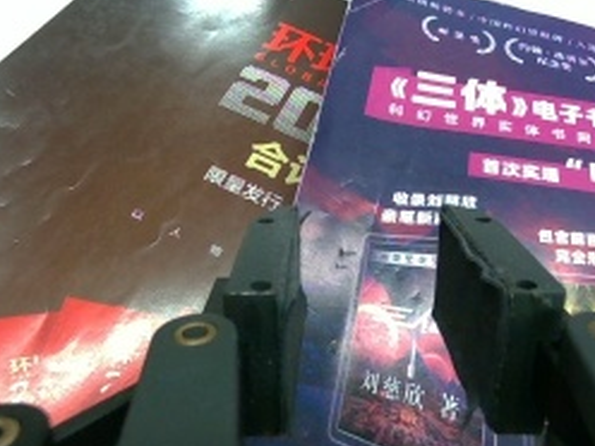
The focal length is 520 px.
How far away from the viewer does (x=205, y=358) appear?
0.066m

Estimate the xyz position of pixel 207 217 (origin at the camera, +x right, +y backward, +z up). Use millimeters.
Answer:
(-26, -155, 2)

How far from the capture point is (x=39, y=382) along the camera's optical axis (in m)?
0.129

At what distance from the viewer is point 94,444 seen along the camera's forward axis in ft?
0.218

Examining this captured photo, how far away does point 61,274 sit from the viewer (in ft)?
0.466

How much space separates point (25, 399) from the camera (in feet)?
0.415

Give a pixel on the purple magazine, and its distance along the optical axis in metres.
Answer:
[553, 164], 0.172 metres

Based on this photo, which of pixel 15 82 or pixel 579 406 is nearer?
pixel 579 406

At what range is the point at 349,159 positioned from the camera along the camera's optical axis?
0.534 ft

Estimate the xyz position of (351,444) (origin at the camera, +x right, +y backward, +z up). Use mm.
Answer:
(13, -124, -53)

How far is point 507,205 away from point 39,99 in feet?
0.499

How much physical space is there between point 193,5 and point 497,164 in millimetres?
127

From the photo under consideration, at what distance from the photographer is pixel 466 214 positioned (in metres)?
0.099

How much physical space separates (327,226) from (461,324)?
0.067 m

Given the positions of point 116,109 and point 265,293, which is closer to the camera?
point 265,293

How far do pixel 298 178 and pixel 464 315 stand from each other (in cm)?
8.7

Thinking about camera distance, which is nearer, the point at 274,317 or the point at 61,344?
the point at 274,317

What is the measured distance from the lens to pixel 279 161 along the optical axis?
0.547ft
